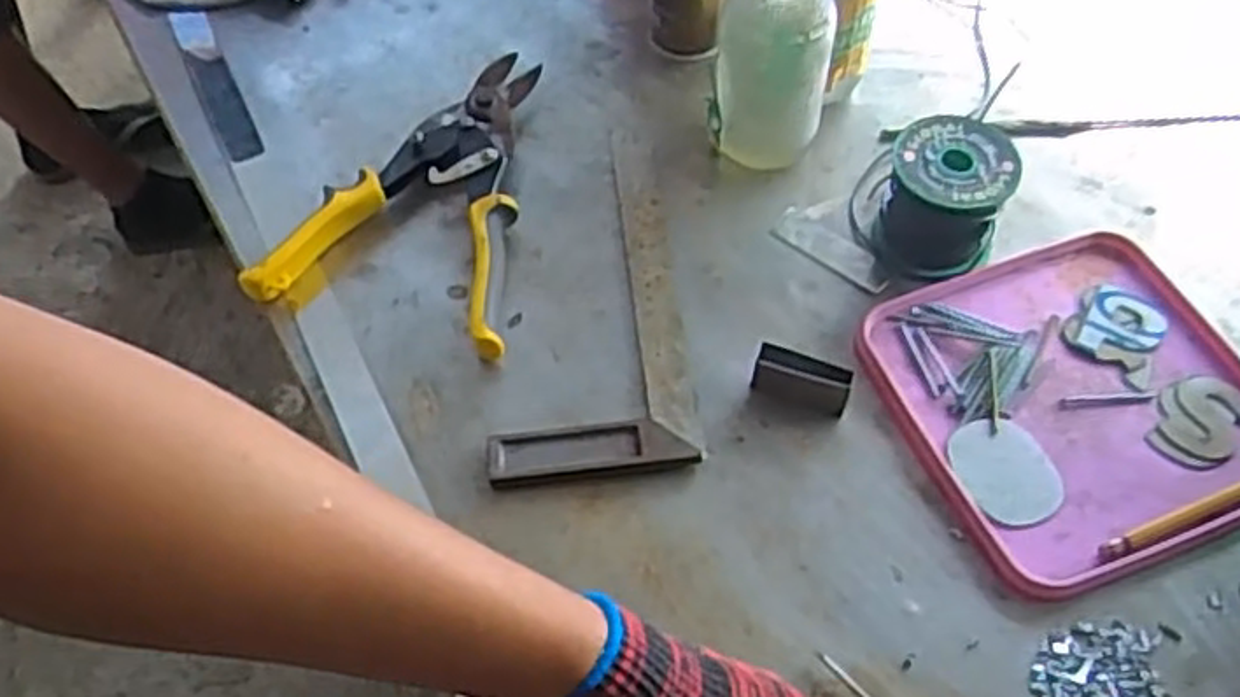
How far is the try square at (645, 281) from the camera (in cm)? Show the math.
Edges: (614, 130), (668, 468)
True size ≈ 20.0 cm
Apparent size = √((668 − 614)² + (468 − 130)²) = 342 px
Focal length ≈ 1090 px
Depth = focal length × true size ÷ apparent size = 1090 × 20.0 ÷ 342 = 63.7 cm
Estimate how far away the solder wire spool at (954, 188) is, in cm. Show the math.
Edges: (970, 117), (928, 279)
True size ≈ 9.7 cm
Apparent size = √((970 − 928)² + (279 − 117)²) = 167 px
Depth = focal length × true size ÷ apparent size = 1090 × 9.7 ÷ 167 = 63.3 cm
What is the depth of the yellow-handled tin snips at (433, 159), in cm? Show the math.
Edges: (542, 65), (472, 339)
True size ≈ 17.6 cm
Apparent size = √((542 − 472)² + (339 − 65)²) = 283 px
Depth = focal length × true size ÷ apparent size = 1090 × 17.6 ÷ 283 = 67.8 cm
